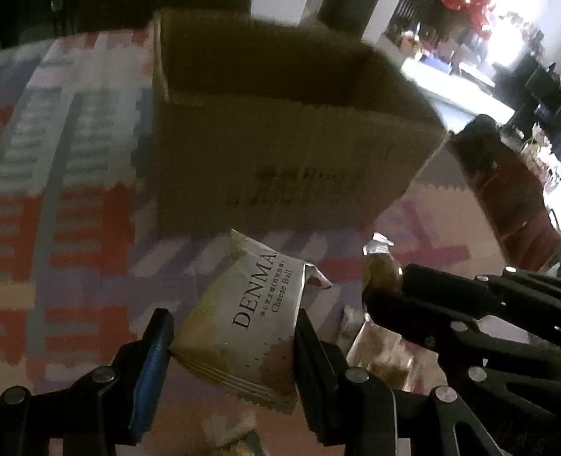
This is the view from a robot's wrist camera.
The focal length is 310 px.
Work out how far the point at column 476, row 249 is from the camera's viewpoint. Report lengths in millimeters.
405 mm.

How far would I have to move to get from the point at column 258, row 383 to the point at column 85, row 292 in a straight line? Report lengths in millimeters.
192 mm.

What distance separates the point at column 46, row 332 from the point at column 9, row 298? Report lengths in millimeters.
50 mm.

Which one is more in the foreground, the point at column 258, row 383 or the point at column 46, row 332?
The point at column 258, row 383.

